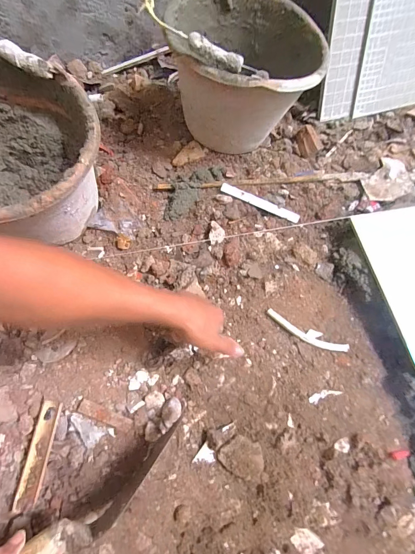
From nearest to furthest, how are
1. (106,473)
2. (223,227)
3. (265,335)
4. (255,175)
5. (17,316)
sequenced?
(17,316), (106,473), (265,335), (223,227), (255,175)

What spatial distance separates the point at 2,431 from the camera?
0.435m

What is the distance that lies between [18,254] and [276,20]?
2.164ft

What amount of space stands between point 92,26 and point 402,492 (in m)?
1.091

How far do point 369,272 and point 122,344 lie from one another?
449 mm

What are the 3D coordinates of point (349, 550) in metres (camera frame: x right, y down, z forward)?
(0.193, 0.372, 0.397)

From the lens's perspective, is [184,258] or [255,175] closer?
[184,258]

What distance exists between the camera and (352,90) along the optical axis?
65.4 cm

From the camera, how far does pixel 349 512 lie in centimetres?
41.0

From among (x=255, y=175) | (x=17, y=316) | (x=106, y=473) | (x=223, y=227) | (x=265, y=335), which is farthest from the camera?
(x=255, y=175)

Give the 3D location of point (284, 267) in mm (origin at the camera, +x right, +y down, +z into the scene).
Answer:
(147, -18, 553)

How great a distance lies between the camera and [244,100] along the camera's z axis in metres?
0.492

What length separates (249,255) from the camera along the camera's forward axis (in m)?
0.561

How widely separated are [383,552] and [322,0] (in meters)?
1.192

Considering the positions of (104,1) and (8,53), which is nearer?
(8,53)

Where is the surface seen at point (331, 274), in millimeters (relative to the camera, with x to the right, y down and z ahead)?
(229, -5, 540)

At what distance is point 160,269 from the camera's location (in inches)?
21.02

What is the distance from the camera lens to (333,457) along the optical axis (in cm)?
42.3

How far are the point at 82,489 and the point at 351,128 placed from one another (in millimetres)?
870

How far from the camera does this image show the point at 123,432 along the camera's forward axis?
0.432 metres

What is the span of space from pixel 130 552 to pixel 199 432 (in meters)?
0.163

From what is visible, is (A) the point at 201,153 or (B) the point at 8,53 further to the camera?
(A) the point at 201,153

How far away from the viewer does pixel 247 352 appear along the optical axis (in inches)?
19.12
